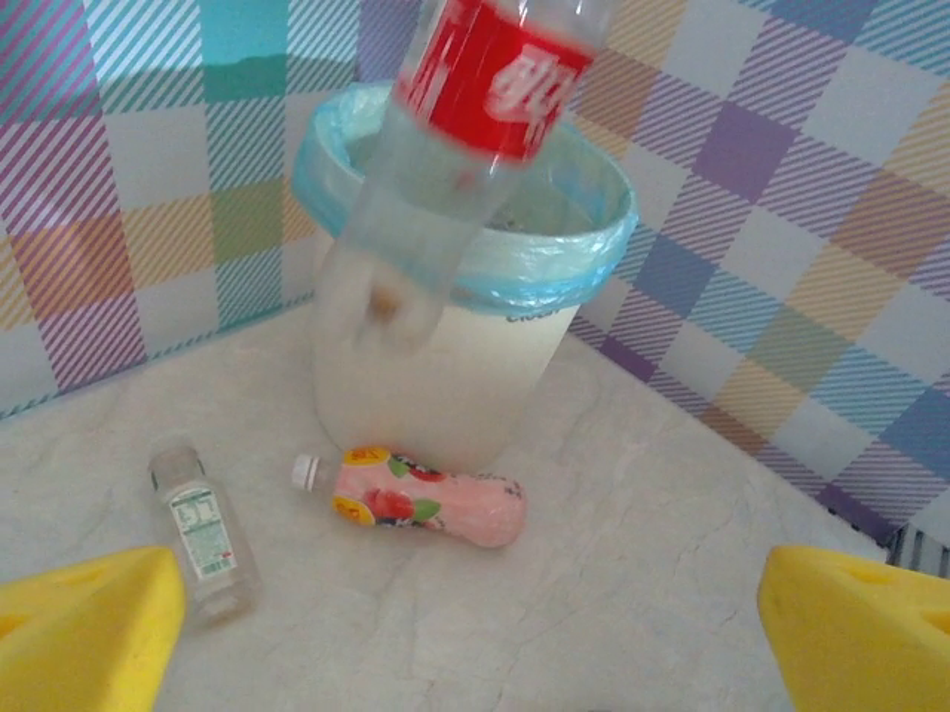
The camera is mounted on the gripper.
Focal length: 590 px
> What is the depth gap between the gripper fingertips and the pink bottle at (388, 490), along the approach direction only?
0.329 m
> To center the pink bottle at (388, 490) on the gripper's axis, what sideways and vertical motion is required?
left: 0.067 m / down: 0.247 m
